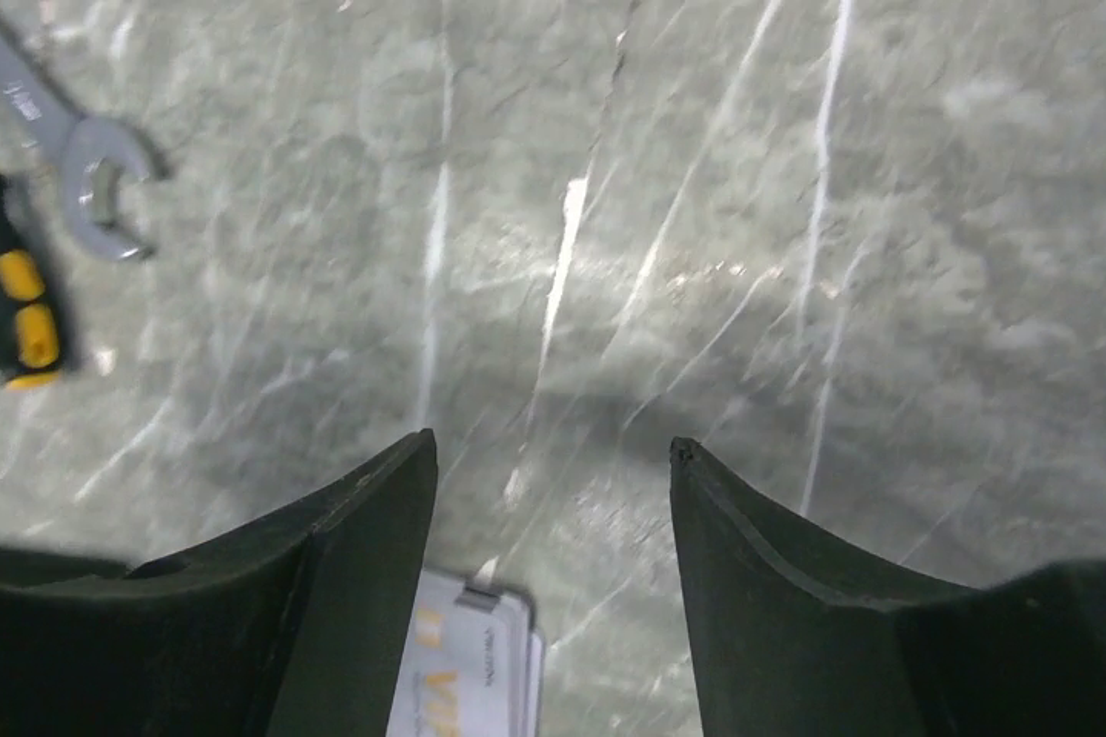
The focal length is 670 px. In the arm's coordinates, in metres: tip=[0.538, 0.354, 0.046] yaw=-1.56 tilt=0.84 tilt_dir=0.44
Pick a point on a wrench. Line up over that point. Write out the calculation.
Wrench: at (89, 145)
Going straight down, the gripper lands at: (599, 424)
Error right in the picture ≈ -0.188 m
Error up in the picture ≈ 0.085 m
Picture right, in the arm's axes = (cos(yaw), sin(yaw)) = (cos(-1.56), sin(-1.56)) = (0.011, -1.000)
Picture up, in the arm's axes = (-sin(yaw), cos(yaw)) = (1.000, 0.011)
Move = error right · picture right + error up · picture up = -0.188 · (0.011, -1.000) + 0.085 · (1.000, 0.011) = (0.083, 0.189) m
New position = tip + move = (0.538, 0.354) + (0.083, 0.189) = (0.621, 0.543) m
Length of the move = √(0.083² + 0.189²) = 0.206 m
Lined up already (within 0.02 m)? 0.206 ≥ 0.02, so no
